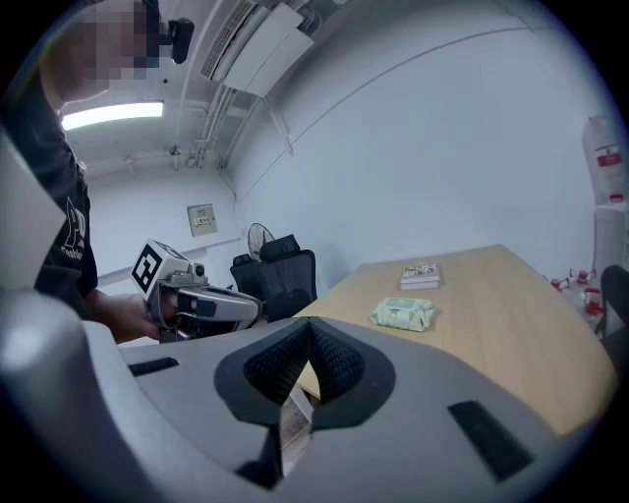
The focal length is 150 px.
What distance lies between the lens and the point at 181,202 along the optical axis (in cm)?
211.6

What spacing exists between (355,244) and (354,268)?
0.746ft

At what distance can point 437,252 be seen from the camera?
0.80 m

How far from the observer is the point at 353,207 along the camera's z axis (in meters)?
1.18

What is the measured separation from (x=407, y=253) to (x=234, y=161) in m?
3.28

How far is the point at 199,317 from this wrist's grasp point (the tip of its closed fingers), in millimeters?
143

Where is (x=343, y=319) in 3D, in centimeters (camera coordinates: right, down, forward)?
(12.6, 28.8, 52.8)

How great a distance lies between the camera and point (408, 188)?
85.3cm

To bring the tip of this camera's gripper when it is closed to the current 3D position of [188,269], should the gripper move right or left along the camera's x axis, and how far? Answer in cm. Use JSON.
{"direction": "left", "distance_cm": 18.4}

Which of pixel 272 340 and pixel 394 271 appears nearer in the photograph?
pixel 272 340

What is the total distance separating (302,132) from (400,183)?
1155 millimetres

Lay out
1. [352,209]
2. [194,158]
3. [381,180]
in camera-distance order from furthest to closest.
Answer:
[194,158] → [352,209] → [381,180]

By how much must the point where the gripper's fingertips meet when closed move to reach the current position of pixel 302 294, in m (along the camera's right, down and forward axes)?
(-0.061, 0.327, 1.006)

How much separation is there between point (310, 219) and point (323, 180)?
426 millimetres

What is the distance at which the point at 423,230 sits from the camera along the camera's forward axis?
84.3cm

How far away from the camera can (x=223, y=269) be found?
2513mm

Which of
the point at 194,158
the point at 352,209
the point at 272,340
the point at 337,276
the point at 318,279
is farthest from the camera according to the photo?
the point at 194,158

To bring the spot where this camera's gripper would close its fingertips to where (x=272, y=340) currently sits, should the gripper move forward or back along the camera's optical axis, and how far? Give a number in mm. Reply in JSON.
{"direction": "back", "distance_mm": 33}

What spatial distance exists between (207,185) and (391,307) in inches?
133.90

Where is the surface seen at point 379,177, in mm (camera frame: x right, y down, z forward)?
(504, -497, 970)

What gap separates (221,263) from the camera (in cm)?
251.1

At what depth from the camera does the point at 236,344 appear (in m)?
0.06

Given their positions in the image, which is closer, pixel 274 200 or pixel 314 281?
pixel 314 281

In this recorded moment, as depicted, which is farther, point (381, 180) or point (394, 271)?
point (381, 180)

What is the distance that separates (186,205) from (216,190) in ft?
2.25

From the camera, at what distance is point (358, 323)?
0.47 m

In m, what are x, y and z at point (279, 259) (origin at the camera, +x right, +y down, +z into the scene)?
(-0.256, 0.119, 1.189)
